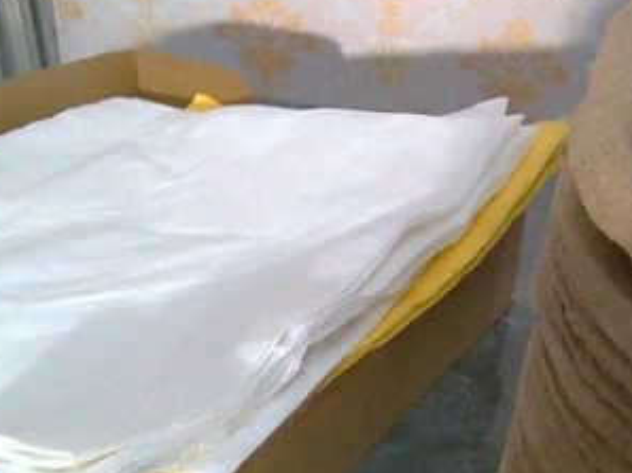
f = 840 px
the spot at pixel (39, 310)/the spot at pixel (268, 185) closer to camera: the spot at pixel (39, 310)
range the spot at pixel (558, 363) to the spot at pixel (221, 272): 16.2 centimeters
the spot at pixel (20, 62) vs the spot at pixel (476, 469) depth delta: 27.2 centimeters
